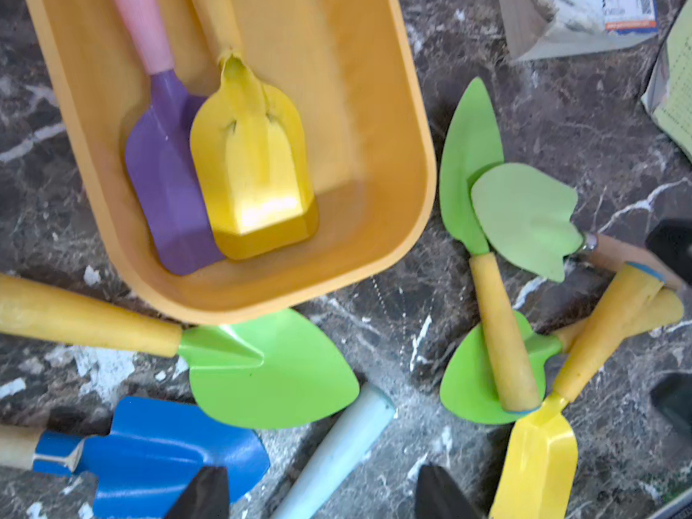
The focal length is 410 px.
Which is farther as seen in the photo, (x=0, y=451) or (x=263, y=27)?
(x=263, y=27)

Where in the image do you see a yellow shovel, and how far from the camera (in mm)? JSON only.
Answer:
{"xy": [256, 174], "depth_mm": 224}

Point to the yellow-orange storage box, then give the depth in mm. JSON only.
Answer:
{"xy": [389, 79], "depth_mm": 226}

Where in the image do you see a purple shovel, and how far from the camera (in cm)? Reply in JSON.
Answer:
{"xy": [167, 187], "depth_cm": 22.3}

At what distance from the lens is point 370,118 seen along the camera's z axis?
248 mm

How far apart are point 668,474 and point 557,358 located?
0.169 metres

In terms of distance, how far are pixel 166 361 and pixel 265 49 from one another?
185 millimetres

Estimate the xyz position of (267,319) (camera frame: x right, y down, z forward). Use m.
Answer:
(-0.048, 0.034, 0.247)

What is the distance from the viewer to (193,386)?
23.6 centimetres

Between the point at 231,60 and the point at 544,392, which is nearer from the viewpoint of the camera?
the point at 231,60

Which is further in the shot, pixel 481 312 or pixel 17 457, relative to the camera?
pixel 481 312

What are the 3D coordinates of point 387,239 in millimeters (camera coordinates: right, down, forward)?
(22, -10, 229)

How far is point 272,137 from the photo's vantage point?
8.78 inches

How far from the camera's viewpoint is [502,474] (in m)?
0.308

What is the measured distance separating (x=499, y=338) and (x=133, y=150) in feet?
0.828

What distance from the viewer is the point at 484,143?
0.987 feet

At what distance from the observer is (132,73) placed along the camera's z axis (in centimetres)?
22.2

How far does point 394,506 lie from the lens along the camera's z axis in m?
0.290

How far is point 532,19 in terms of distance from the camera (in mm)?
293

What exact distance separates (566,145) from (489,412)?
20.8cm
